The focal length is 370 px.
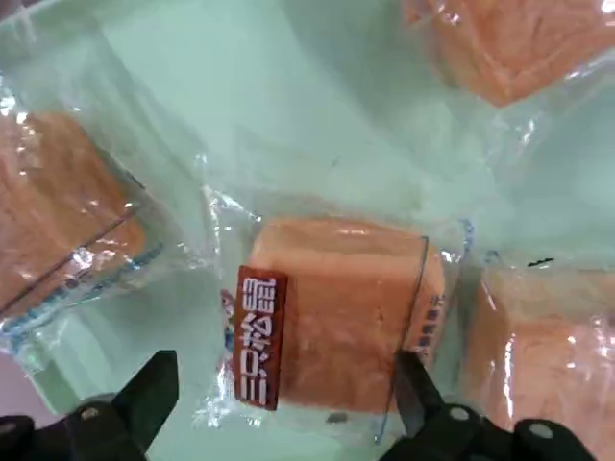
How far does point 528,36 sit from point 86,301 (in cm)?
23.3

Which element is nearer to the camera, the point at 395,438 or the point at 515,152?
the point at 515,152

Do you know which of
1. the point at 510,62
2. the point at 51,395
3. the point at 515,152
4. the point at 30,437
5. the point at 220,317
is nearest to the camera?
the point at 30,437

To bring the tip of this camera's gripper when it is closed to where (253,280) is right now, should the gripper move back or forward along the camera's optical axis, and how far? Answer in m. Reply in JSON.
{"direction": "back", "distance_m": 0.019}

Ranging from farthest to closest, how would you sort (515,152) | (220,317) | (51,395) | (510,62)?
(51,395), (220,317), (515,152), (510,62)

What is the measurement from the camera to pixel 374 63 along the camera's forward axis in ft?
0.483

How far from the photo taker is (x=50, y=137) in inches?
6.44

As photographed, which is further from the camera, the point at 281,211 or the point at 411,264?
the point at 281,211

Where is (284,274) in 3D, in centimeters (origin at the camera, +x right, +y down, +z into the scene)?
(-0.9, 1.4, 13.7)

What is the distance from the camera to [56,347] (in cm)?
21.9

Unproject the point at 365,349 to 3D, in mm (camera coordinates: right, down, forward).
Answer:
(21, 43, 141)

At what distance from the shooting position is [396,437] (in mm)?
211

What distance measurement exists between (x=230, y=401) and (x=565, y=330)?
17.3cm

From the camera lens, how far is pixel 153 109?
0.165 m

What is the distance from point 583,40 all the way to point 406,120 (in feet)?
0.198

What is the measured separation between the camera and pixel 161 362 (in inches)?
5.01

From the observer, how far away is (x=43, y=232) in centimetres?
15.4

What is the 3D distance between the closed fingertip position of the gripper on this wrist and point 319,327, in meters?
0.025

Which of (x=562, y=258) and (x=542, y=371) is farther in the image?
(x=562, y=258)

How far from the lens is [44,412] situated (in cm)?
23.8

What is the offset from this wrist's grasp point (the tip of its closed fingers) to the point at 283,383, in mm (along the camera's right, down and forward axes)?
(-2, 9, -6)

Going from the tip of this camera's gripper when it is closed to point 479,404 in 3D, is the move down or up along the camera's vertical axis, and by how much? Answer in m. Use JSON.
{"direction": "down", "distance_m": 0.022}

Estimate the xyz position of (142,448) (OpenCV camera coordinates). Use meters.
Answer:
(-0.049, 0.063, 0.110)

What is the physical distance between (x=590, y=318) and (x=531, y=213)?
0.047 metres

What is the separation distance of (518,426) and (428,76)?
4.86 inches

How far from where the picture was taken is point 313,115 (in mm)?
157

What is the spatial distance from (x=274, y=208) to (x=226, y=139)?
37mm
